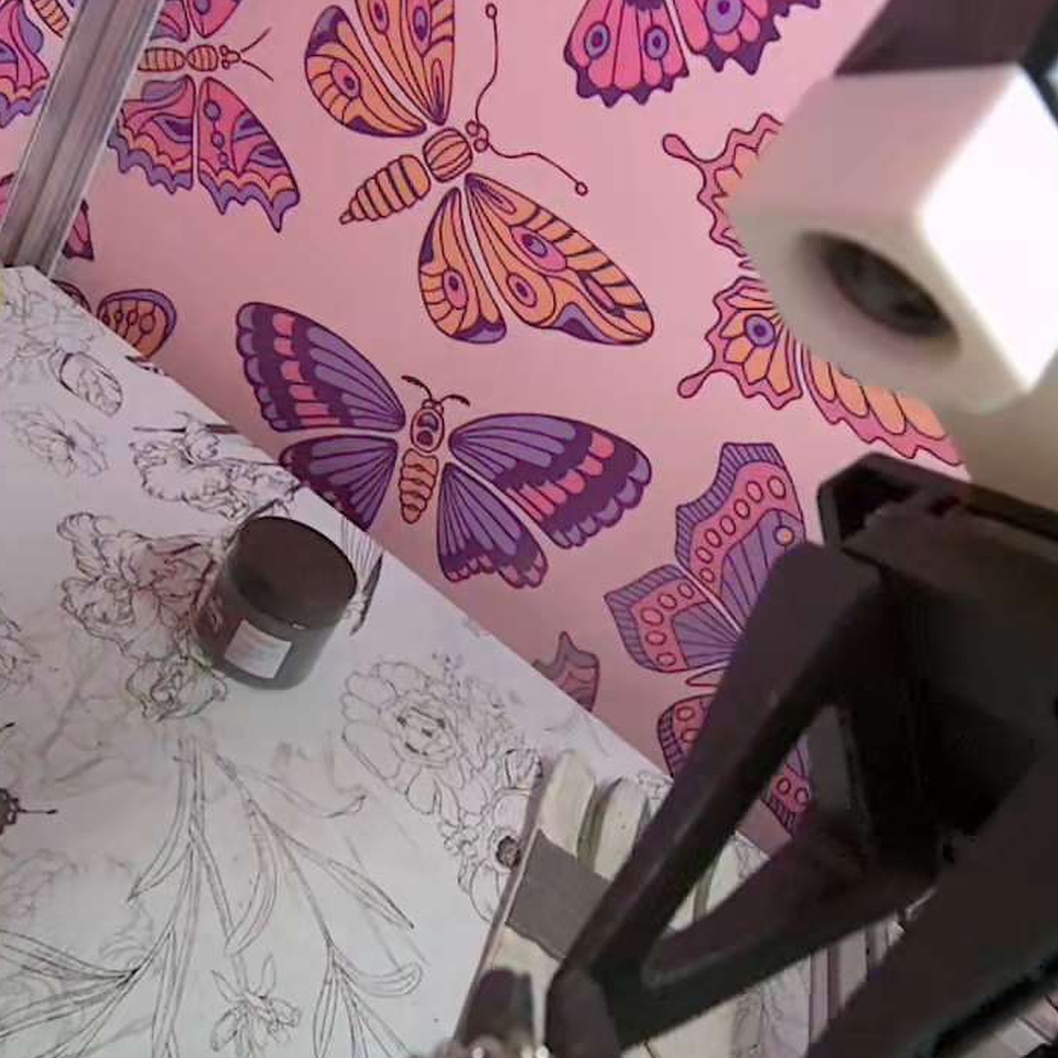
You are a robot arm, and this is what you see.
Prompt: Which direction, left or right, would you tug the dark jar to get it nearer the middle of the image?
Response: Right

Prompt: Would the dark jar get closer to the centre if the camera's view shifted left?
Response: Yes

